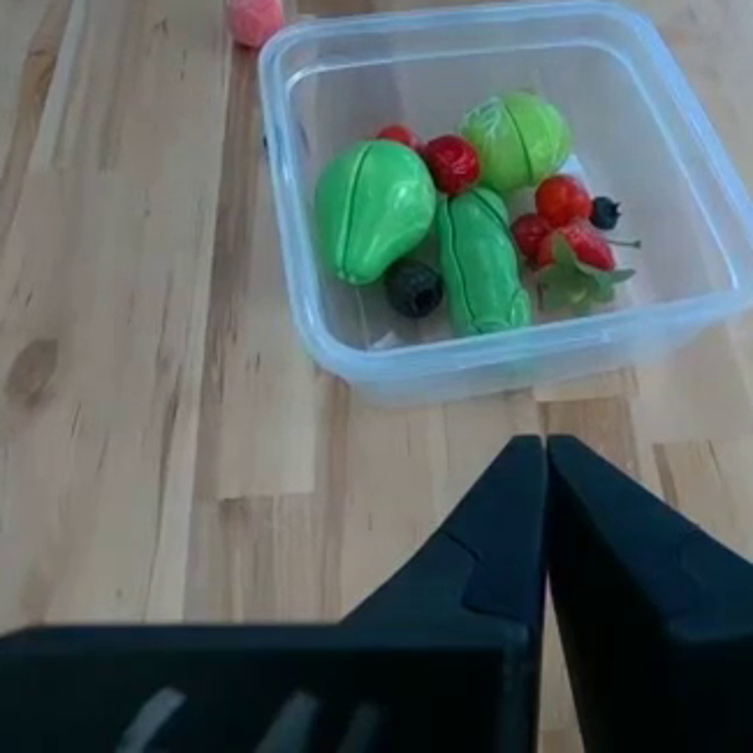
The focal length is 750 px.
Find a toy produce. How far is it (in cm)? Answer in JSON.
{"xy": [376, 188], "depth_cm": 30.2}
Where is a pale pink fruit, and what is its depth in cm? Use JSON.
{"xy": [258, 10], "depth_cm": 39.0}
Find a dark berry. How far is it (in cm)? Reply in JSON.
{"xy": [411, 281], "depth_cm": 31.5}
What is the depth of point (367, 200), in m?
0.301
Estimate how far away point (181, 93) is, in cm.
38.0
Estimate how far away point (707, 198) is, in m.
0.296
